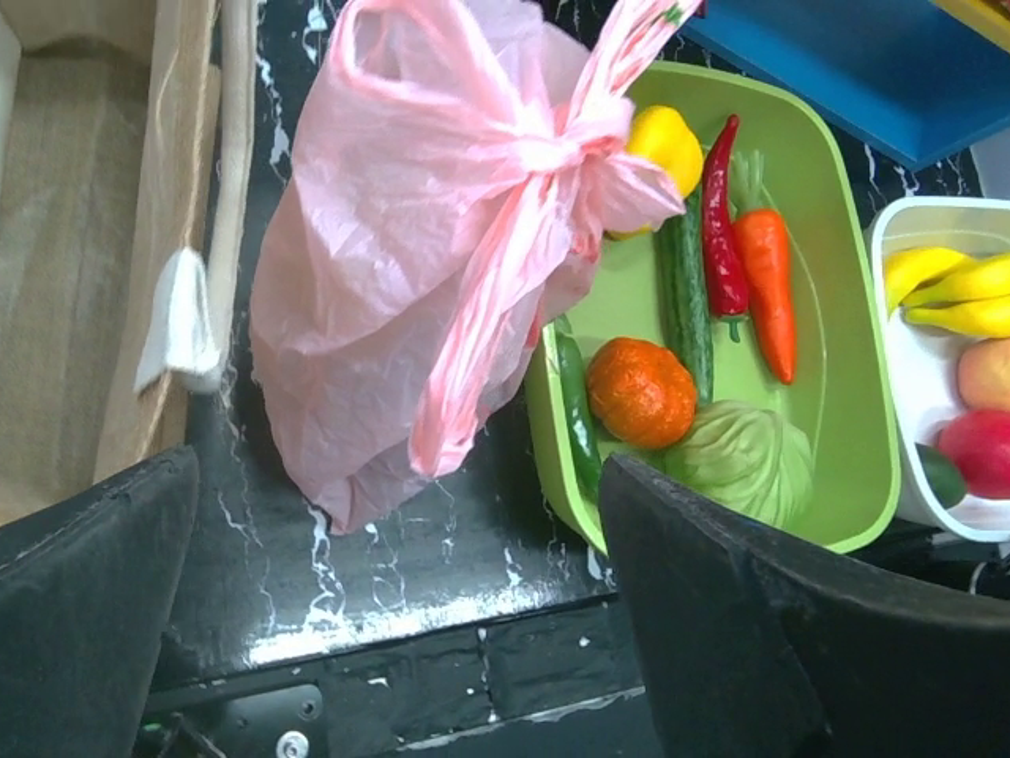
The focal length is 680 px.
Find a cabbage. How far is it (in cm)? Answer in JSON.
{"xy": [740, 458], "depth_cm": 44.4}
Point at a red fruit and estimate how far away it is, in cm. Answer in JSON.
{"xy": [1001, 446], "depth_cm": 54.9}
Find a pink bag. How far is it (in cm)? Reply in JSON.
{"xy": [466, 177], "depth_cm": 24.4}
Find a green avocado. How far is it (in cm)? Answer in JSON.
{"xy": [946, 480], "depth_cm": 52.9}
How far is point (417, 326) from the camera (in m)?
0.270
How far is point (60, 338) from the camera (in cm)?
41.2
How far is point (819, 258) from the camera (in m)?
0.542
